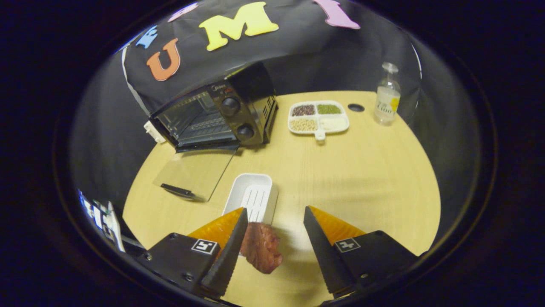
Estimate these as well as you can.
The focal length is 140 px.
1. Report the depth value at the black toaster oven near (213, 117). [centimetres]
44.5 centimetres.
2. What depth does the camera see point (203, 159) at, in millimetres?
377 millimetres.
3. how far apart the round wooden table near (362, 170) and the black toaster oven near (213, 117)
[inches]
19.3 inches.
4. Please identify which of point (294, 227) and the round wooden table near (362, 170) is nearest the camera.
Point (294, 227).
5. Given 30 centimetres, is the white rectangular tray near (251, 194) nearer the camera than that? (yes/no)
Yes.
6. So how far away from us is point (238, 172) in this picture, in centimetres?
30.7 centimetres.
